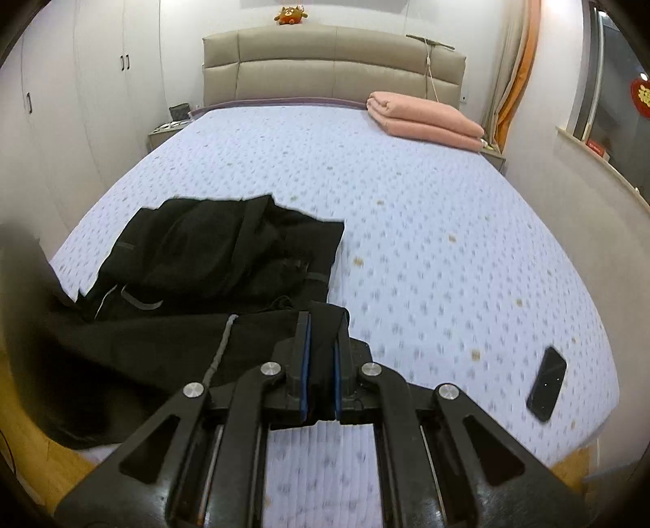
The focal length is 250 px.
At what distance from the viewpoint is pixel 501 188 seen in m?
0.97

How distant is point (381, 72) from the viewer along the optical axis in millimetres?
1447

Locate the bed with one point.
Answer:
(406,195)

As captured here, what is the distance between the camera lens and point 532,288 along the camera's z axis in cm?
51.6

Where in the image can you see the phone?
(547, 384)

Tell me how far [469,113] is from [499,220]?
71.62 inches

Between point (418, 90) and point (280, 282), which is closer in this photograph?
point (280, 282)

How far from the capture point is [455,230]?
66.0cm

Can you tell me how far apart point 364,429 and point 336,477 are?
86 millimetres

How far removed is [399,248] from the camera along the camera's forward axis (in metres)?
0.58

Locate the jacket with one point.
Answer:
[228,252]

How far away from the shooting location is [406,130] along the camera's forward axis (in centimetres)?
121.4

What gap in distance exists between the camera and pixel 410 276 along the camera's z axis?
52.3 centimetres

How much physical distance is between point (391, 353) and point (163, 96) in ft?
8.69

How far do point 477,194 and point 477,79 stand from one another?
5.843 feet

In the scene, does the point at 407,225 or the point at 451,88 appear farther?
the point at 451,88

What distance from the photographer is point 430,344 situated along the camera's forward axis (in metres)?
0.41

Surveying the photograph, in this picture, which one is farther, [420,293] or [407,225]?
[407,225]

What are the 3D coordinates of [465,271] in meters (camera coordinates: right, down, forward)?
(0.337, 0.010, 0.544)

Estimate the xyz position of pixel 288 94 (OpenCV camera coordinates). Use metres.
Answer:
(-0.278, -1.289, 1.544)
